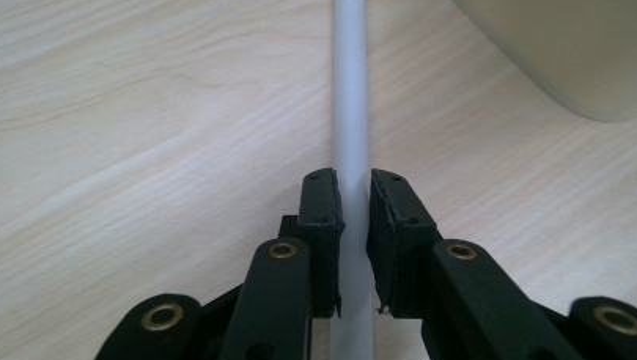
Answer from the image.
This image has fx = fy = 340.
What's the depth to the white rod @ x=351, y=112? Give it in meters. Just the number. -> 0.103
How far does the white rod @ x=351, y=112 sit from the spot at pixel x=18, y=349? Give it in meters. Just the number. -> 0.121
How do the spot at pixel x=76, y=132 and the spot at pixel x=107, y=334 compare, which is closer to the camera? -> spot at pixel x=107, y=334
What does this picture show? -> A black two-fingered gripper has its jaws on either side of a long white rod on a pale wood-grain surface, with part of a beige object in the top right corner.
What's the range from the camera to the spot at pixel x=18, y=349? Give it in meters. Just the number. -> 0.101
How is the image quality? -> The image is fairly clear and evenly lit, though a little soft and grainy.
